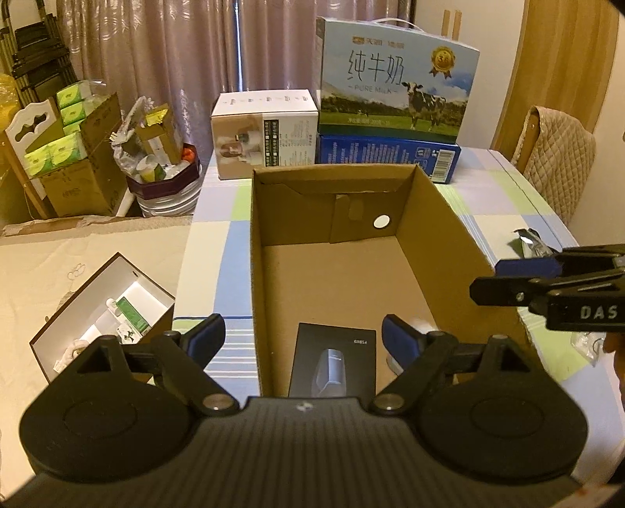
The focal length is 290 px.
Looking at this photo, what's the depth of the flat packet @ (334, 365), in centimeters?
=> About 25.0 cm
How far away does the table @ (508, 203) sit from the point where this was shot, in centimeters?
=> About 51.9 cm
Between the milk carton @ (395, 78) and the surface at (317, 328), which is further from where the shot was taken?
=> The milk carton @ (395, 78)
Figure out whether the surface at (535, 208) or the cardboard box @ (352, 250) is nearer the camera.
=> The cardboard box @ (352, 250)
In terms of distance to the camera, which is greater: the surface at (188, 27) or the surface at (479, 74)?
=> The surface at (188, 27)
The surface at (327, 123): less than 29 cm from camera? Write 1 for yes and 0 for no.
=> 0
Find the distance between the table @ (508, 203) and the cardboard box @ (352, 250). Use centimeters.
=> About 40.5 cm
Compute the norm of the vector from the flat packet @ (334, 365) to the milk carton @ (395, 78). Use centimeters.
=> About 42.2 cm
